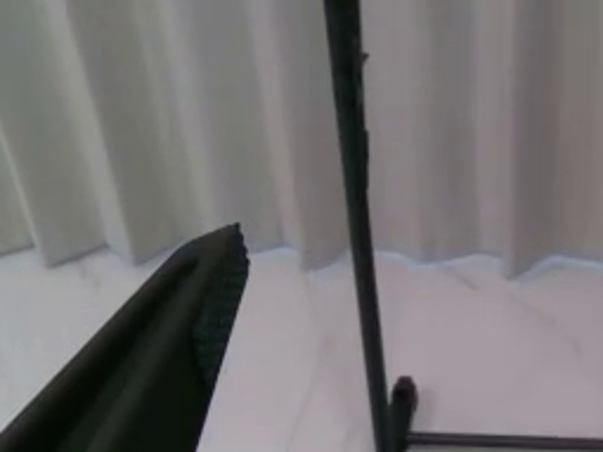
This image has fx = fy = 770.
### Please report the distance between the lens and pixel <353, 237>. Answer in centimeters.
85.6 cm

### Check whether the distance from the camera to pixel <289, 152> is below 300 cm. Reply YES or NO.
YES

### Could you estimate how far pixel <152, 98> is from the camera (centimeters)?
161.3 cm

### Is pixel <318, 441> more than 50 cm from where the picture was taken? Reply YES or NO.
YES

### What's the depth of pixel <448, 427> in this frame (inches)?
45.0 in

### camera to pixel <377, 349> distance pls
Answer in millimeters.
930 mm

